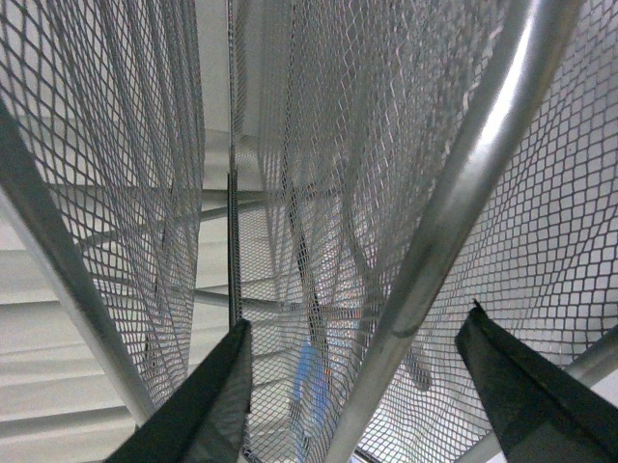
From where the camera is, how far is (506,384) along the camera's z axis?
0.082m

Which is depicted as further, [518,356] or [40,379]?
[40,379]

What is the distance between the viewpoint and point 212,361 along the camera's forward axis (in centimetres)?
8.1

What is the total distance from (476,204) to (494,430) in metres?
0.056

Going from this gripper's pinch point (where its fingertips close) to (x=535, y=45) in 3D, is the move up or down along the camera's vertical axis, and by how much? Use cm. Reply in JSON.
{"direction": "up", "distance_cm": 6.5}

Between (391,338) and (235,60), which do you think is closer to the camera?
(391,338)

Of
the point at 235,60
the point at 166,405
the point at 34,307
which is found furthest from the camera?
the point at 34,307

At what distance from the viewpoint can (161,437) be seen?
6.3 cm

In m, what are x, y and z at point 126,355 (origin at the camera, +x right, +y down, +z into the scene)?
(-0.044, 0.029, 0.092)

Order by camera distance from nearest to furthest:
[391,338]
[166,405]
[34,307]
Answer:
1. [166,405]
2. [391,338]
3. [34,307]

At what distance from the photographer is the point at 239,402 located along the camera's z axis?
0.292 ft

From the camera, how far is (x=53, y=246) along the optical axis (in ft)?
0.225

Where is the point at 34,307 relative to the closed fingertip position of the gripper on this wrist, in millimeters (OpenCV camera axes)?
(-356, 68, 382)

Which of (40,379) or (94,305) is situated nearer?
(94,305)

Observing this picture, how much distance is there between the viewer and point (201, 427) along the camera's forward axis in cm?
6.8

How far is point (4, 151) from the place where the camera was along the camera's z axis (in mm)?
55

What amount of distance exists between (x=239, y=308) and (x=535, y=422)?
0.215m

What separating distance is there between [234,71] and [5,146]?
0.316 m

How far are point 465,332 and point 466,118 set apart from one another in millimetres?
54

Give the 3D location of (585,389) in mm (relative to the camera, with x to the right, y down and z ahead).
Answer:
(51, 28, 70)

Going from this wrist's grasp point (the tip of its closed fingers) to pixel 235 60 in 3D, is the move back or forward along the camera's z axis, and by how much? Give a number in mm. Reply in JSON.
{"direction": "forward", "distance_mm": 233}

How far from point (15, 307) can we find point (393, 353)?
0.550 m

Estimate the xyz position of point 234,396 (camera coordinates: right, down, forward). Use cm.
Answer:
(-1.7, 3.6, 8.6)

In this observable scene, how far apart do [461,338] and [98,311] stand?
0.087 m

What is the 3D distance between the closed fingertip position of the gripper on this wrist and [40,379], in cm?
64.6

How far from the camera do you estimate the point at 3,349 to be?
0.509 metres

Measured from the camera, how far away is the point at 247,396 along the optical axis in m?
0.097
